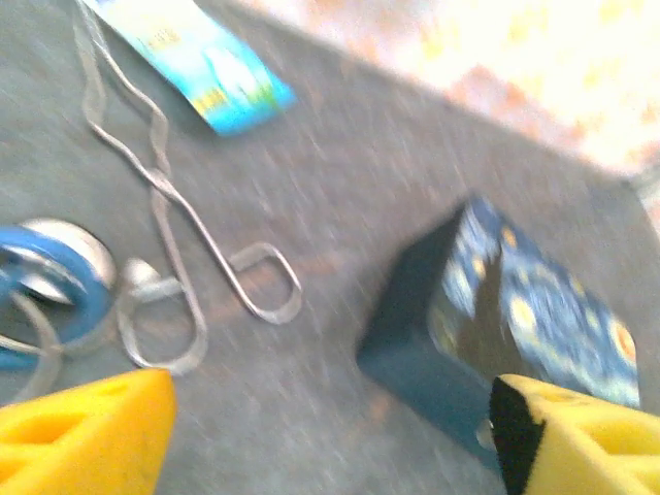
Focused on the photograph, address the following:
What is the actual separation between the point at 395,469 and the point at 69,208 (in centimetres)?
23.8

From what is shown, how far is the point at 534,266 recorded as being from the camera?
0.894 ft

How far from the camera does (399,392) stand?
10.12 inches

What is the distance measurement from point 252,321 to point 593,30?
50.1 centimetres

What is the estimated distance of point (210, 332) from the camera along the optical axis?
22.4cm

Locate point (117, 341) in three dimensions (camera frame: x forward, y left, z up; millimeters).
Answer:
(198, 102, -46)

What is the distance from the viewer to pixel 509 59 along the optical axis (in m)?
0.481

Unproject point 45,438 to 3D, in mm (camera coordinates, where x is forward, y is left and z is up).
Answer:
(73, 51, -34)

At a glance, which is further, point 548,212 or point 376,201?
point 548,212

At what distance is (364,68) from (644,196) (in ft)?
1.916

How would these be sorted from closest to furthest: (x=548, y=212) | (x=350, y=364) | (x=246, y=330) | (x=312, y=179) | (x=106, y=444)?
(x=106, y=444) → (x=246, y=330) → (x=350, y=364) → (x=312, y=179) → (x=548, y=212)

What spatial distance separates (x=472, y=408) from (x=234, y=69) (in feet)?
0.913

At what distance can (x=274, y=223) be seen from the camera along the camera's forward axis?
0.277 metres

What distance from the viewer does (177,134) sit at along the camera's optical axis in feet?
0.883

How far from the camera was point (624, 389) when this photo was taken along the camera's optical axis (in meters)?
0.264

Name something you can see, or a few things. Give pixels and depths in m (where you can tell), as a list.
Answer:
- tin [516, 330]: 0.235 m
- blue cord [46, 289]

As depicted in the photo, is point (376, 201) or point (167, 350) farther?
point (376, 201)

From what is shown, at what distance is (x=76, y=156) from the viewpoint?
230mm
